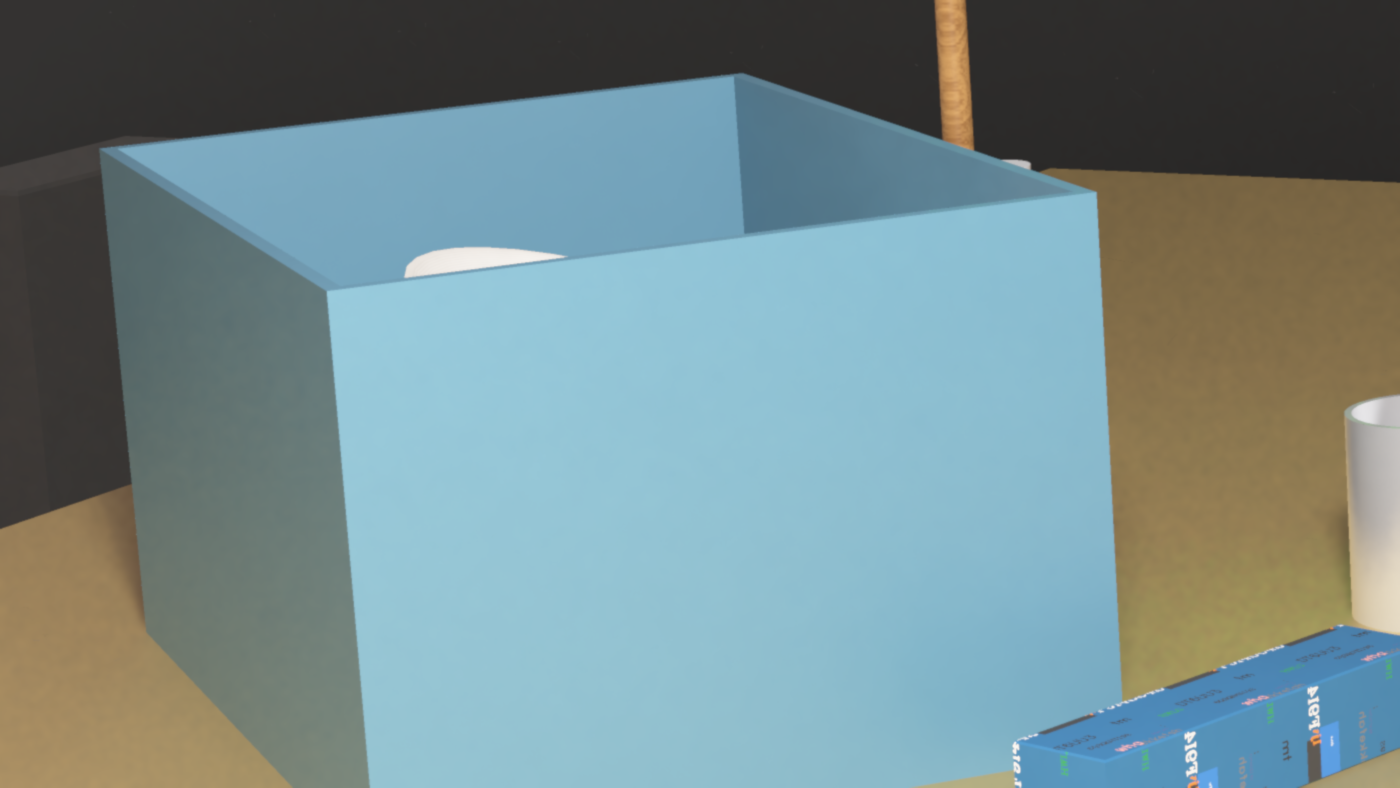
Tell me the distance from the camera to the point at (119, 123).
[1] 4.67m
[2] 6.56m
2

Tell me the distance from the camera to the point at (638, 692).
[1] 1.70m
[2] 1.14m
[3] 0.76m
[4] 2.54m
1

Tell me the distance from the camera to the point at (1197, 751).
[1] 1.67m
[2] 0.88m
1

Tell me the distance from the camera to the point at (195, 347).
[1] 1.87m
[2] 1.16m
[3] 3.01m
1

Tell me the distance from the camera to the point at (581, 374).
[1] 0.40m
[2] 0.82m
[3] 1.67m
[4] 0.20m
3

